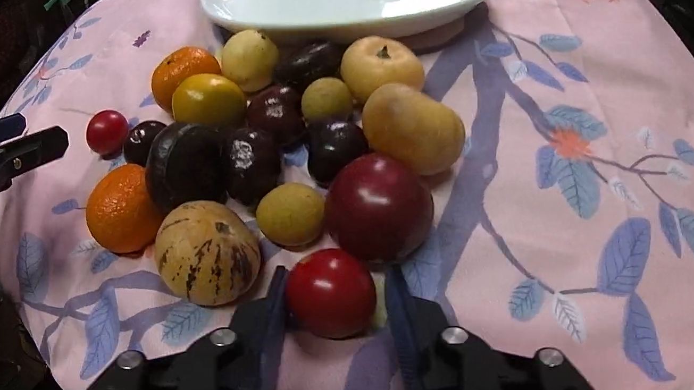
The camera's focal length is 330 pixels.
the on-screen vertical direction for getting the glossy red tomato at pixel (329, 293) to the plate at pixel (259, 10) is up
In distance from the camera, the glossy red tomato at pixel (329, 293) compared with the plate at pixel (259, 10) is closer.
